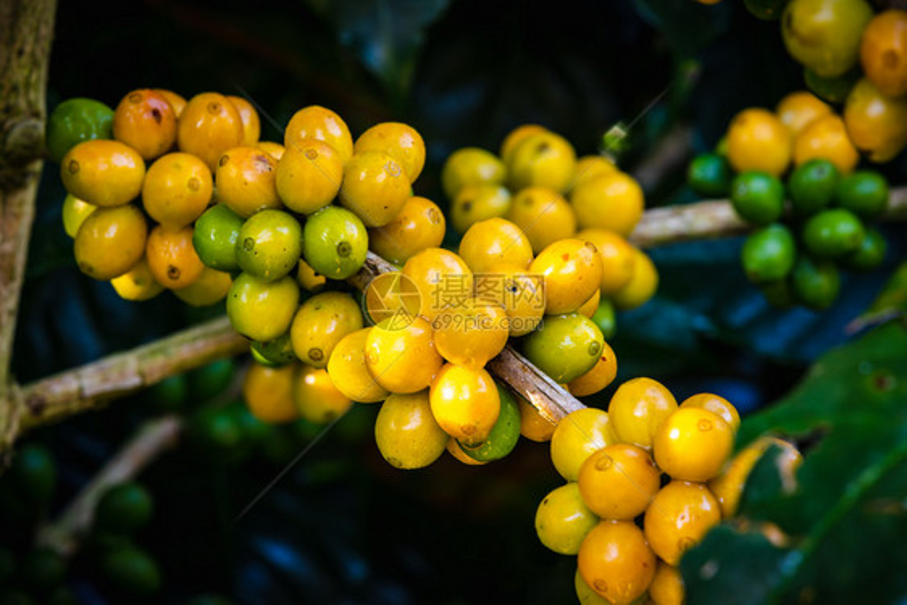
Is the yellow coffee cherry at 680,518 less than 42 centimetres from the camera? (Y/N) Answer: Y
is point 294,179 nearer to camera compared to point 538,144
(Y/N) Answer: Y
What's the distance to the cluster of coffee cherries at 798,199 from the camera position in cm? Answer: 30
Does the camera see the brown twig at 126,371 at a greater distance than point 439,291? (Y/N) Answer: Y
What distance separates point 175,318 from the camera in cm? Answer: 36
